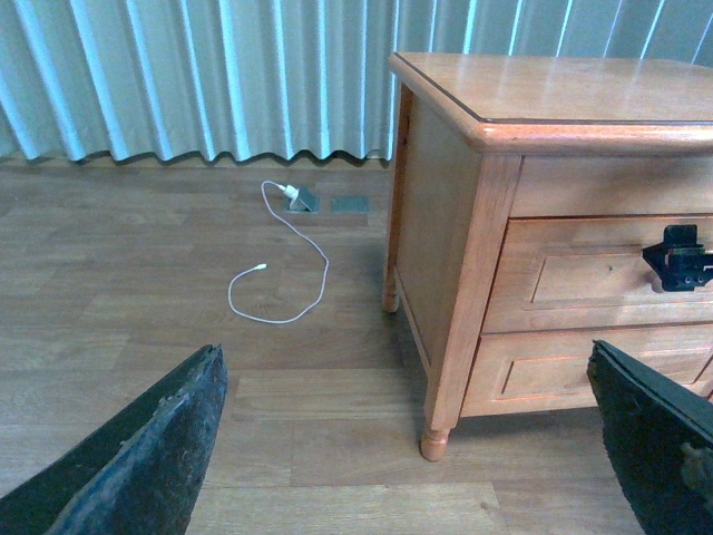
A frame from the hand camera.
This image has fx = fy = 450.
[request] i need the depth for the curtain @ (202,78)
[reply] 150.0 centimeters.
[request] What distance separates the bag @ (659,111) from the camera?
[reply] Not in this picture.
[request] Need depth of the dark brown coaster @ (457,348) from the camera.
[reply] Not in view.
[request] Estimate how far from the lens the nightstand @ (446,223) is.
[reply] 51.2 centimeters.
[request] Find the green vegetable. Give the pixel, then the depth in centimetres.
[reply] Green vegetable not found.
